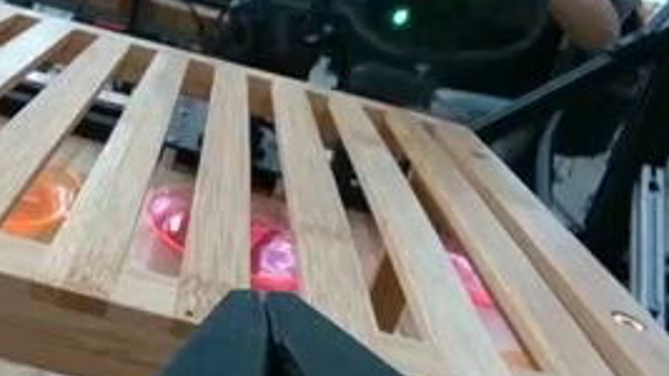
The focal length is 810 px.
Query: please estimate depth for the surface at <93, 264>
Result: 15.3 centimeters
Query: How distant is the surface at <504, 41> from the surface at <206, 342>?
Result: 54.6 centimeters
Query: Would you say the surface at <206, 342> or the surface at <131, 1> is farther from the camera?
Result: the surface at <131, 1>
